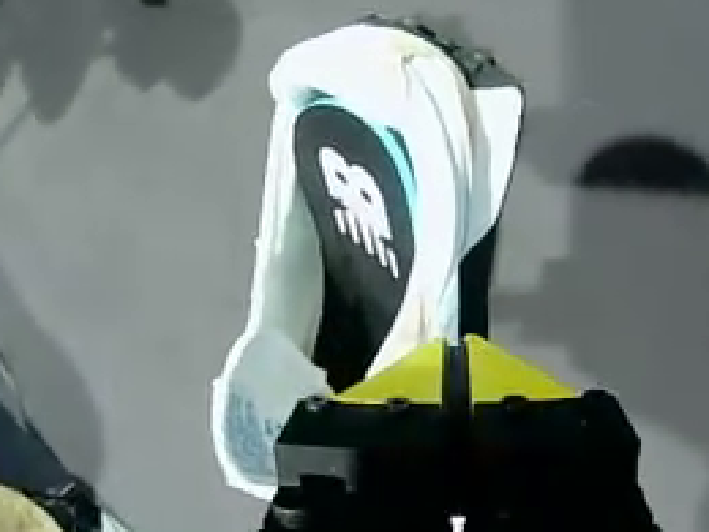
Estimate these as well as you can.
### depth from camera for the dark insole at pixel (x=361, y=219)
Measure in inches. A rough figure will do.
Roughly 9 inches from the viewpoint.

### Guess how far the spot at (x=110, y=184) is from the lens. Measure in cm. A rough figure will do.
I'd say 41 centimeters.

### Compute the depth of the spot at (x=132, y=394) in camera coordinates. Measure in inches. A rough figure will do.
17 inches from the camera.

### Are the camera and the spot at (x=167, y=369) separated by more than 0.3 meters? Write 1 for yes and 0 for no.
1

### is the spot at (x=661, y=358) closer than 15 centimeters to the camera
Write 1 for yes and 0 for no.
0

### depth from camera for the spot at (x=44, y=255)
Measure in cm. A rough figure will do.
Its depth is about 47 centimeters.

